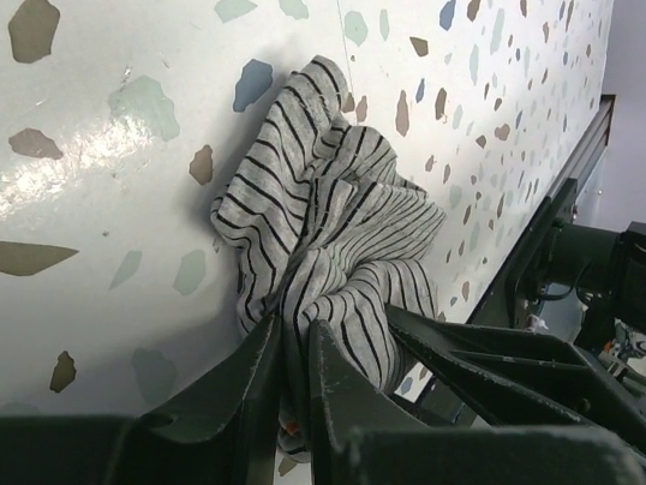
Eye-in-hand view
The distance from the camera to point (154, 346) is 13.4 centimetres.
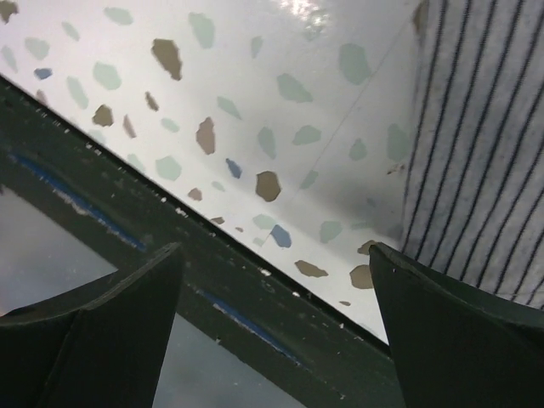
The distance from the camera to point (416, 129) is 12.7 centimetres.
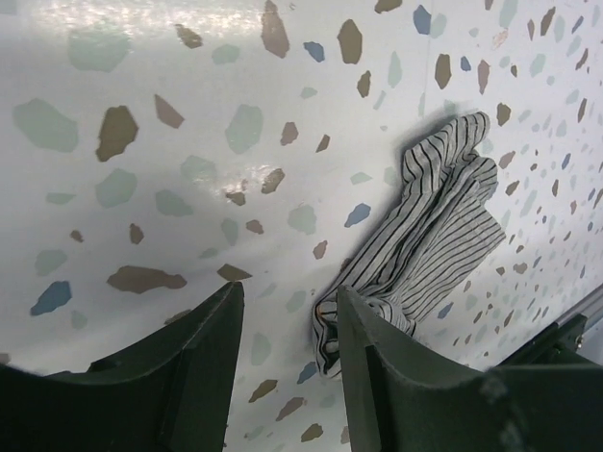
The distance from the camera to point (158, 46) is 13.2 centimetres.
